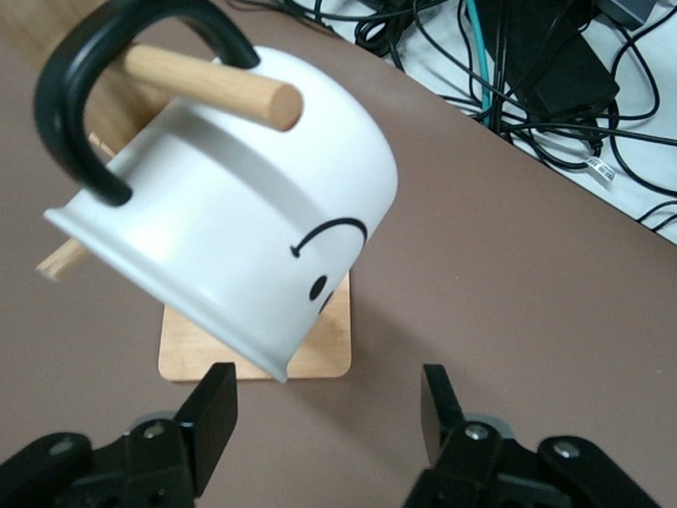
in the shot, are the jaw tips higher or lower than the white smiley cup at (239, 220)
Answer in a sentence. The jaw tips are lower in the shot.
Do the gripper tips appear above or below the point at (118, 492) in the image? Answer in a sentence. The gripper tips appear above the point at (118, 492) in the image.
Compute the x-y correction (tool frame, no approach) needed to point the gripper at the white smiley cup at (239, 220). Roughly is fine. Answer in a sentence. The end effector points straight at the white smiley cup after shifting 1 inch left and 3 inches up.
